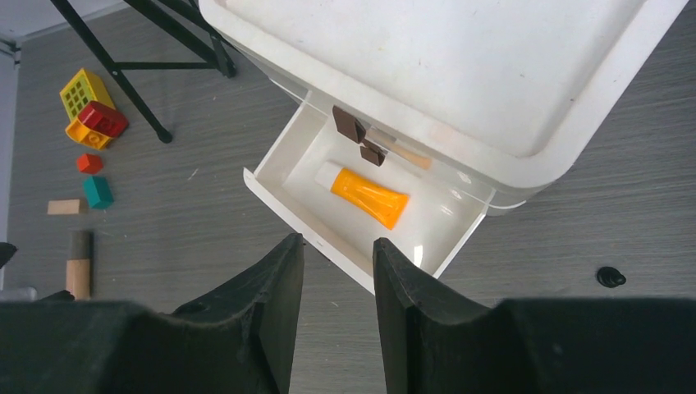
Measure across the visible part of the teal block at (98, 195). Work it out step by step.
True span ≈ 5.6 cm
Edges: (92, 176), (103, 208)
Span in pixels = √((103 - 92)² + (208 - 176)²) = 34 px
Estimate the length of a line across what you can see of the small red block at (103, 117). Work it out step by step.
True span ≈ 4.2 cm
Edges: (97, 131), (108, 108)
Span in pixels = √((108 - 97)² + (131 - 108)²) = 25 px
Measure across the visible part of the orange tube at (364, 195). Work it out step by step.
True span ≈ 11.0 cm
Edges: (321, 174), (401, 213)
Span in pixels = √((401 - 321)² + (213 - 174)²) = 89 px
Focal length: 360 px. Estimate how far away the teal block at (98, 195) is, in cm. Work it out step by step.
Depth = focal length × true span / span in pixels = 360 × 5.6 / 34 = 59.3 cm
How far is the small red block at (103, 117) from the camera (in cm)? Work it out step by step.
Depth = focal length × true span / span in pixels = 360 × 4.2 / 25 = 60.5 cm
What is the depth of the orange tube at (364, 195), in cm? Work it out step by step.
Depth = focal length × true span / span in pixels = 360 × 11.0 / 89 = 44.5 cm
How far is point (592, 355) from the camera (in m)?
0.03
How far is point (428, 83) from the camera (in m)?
0.21
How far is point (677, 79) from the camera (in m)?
0.37
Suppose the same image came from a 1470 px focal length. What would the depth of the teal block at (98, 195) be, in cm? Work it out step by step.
Depth = focal length × true span / span in pixels = 1470 × 5.6 / 34 = 242.1 cm
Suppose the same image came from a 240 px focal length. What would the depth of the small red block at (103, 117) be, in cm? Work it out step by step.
Depth = focal length × true span / span in pixels = 240 × 4.2 / 25 = 40.3 cm
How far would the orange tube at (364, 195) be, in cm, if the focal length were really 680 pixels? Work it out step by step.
Depth = focal length × true span / span in pixels = 680 × 11.0 / 89 = 84.0 cm
